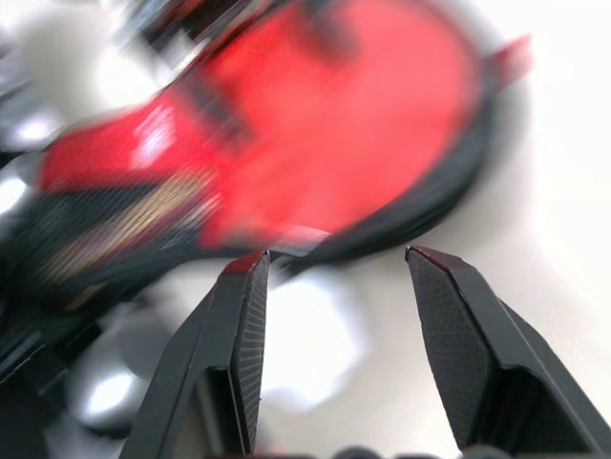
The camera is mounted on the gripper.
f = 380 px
Q: How far into the scene is the surface at 231,417, counting from the camera?
A: 6.5 cm
Q: Which is more close to camera, the surface at 446,256 or the surface at 474,366?
A: The surface at 474,366
Q: For this image, determine the depth of the surface at 520,368.
A: 6.0 cm
